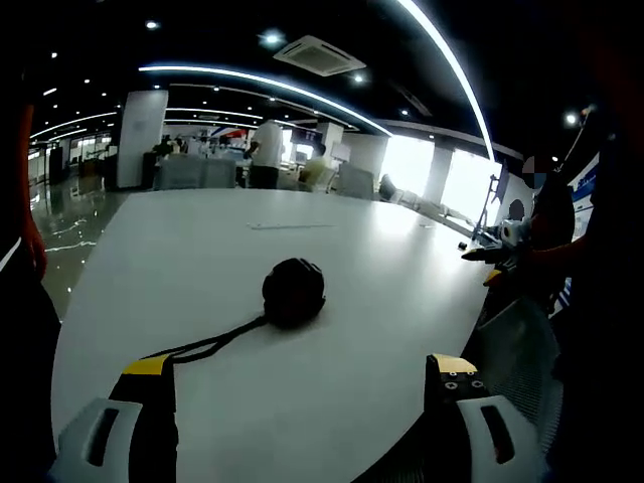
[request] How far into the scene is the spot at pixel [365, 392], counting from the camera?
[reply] Depth: 0.204 metres.
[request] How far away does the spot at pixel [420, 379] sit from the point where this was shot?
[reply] Its depth is about 0.223 metres.
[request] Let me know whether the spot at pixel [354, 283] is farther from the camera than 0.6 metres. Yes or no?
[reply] No
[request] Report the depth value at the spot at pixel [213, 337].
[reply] Depth: 0.234 metres.
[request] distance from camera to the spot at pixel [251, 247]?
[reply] Its depth is about 0.469 metres.
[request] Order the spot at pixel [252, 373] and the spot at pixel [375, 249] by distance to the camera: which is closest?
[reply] That's the spot at pixel [252, 373].
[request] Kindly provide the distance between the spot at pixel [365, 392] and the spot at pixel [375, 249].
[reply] Looks like 0.459 metres.
